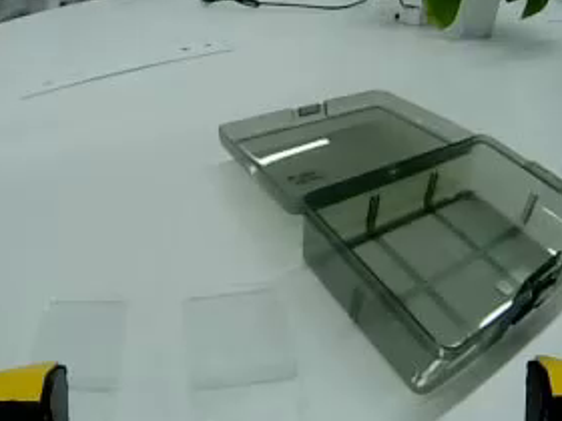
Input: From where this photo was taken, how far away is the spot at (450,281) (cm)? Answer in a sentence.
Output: The depth of the spot at (450,281) is 23.3 centimeters.
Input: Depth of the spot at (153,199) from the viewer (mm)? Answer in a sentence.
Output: The camera sees the spot at (153,199) at a depth of 292 millimeters.
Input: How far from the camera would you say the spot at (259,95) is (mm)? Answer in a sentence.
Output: The camera is separated from the spot at (259,95) by 426 millimeters.
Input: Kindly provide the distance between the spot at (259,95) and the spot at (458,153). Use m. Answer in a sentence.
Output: The real-world distance between the spot at (259,95) and the spot at (458,153) is approximately 0.226 meters.
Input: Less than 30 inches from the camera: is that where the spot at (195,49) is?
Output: yep
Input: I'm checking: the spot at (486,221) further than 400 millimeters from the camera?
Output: nope
